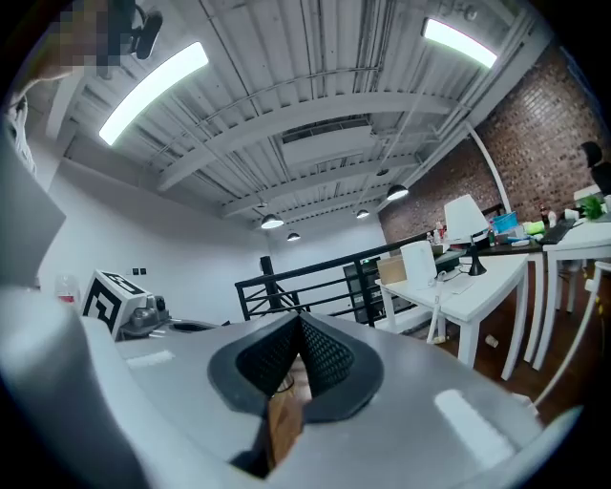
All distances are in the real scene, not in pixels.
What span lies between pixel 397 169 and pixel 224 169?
476.8cm

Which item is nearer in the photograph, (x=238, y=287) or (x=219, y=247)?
(x=238, y=287)

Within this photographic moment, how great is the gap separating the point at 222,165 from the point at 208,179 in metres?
0.474

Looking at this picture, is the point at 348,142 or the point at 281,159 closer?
the point at 348,142

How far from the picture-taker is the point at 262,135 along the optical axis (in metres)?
1.555

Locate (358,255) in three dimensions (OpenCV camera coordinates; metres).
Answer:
(0.597, 0.147, 1.470)

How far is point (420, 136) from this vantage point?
2258 millimetres

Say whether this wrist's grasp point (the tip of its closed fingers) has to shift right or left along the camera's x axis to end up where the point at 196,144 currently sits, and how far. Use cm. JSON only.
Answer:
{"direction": "left", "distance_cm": 155.3}

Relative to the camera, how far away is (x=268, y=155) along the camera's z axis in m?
2.365

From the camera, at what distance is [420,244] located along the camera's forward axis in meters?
0.561

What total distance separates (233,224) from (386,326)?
430.0cm

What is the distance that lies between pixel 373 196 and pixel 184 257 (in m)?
5.935

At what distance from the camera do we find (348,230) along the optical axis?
5.921 meters

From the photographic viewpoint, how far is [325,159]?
2338mm

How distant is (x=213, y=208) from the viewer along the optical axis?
10.693 feet

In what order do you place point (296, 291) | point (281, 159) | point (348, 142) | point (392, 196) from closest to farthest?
point (296, 291)
point (348, 142)
point (281, 159)
point (392, 196)

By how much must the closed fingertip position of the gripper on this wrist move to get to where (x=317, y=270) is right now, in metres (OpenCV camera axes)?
(0.169, 0.261, 1.422)

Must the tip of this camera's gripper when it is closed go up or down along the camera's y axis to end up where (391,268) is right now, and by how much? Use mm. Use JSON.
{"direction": "down", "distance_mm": 122}

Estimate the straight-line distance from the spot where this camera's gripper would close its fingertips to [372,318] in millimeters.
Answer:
1706

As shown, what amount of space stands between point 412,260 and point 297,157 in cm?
220.7

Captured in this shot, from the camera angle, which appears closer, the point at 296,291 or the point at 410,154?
the point at 296,291

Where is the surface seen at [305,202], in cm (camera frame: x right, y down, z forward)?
(9.4, -138.0, 502.1)

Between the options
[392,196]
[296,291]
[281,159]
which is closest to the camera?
[296,291]

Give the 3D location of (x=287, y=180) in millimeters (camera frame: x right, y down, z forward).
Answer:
(-356, -1488, 3363)

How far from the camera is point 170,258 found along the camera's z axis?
1895 millimetres

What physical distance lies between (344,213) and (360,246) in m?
1.588

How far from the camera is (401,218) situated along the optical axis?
189.14 inches
